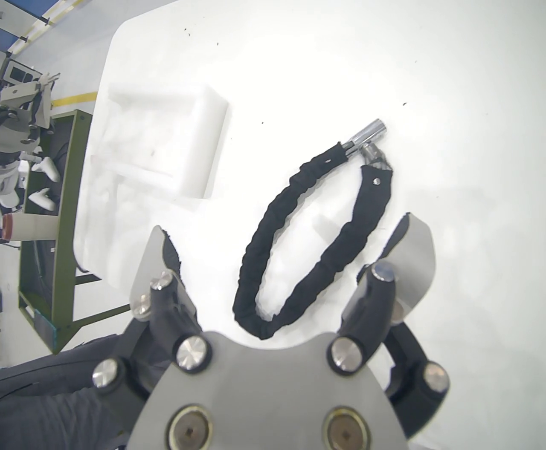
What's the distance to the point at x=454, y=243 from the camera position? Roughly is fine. 0.20 m
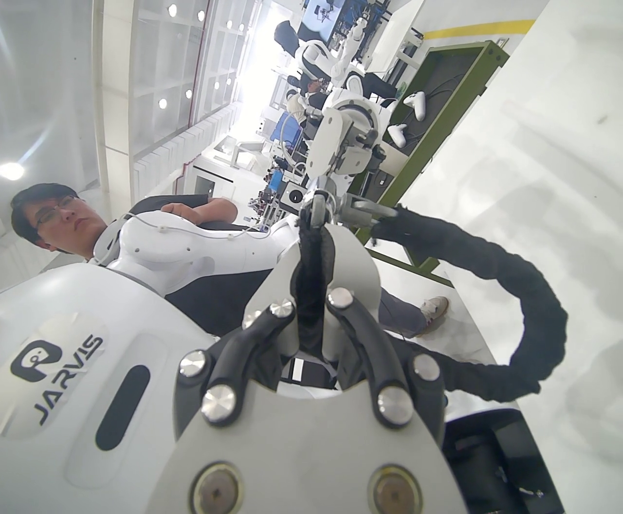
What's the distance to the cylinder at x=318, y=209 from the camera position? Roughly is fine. 0.12 m
